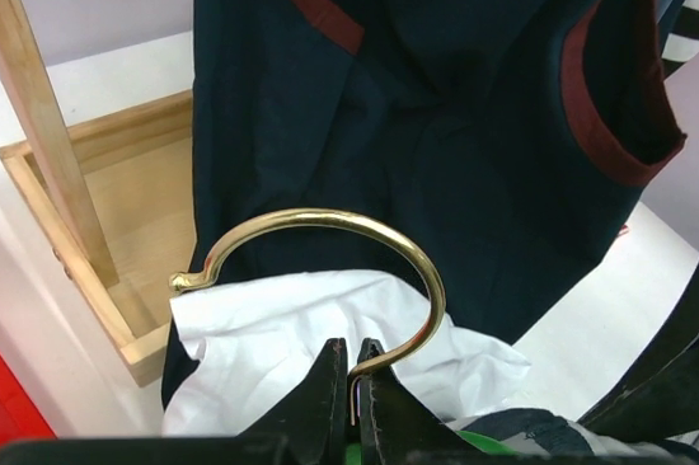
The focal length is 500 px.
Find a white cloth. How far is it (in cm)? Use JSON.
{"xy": [256, 336], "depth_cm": 33.1}
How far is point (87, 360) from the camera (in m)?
0.397
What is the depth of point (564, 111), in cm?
28.5
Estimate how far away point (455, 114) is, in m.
0.337
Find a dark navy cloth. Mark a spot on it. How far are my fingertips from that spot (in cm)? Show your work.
Where the fingertips would meet: at (354, 353), depth ≈ 14.9 cm
Dark navy cloth: at (492, 120), depth ≈ 32.4 cm
Ahead = object depth - fingertip depth = 32.4 - 14.9 = 17.5 cm
Right of the fingertips ≈ 9.2 cm
Down from the fingertips ≈ -13.0 cm
Total distance = √(ahead² + right² + down²) = √(17.5² + 9.2² + (-13.0)²) = 23.7 cm
